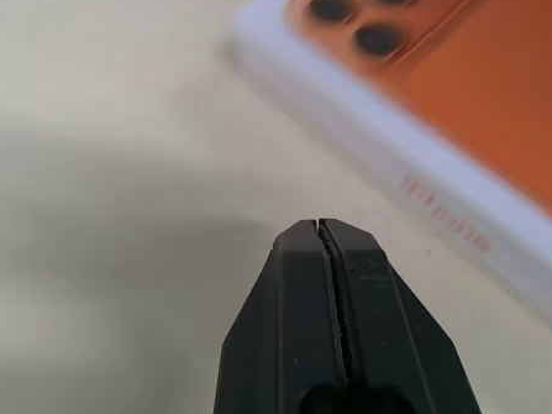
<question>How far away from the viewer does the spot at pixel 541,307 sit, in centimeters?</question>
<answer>12.3 cm</answer>
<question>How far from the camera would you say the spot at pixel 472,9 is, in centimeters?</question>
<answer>14.3 cm</answer>
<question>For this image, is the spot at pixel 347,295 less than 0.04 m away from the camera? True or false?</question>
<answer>false</answer>
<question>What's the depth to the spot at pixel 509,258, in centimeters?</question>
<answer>12.6 cm</answer>
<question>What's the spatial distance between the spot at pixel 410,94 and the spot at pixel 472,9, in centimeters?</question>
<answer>3.4 cm</answer>
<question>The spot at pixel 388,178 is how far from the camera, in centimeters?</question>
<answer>13.9 cm</answer>
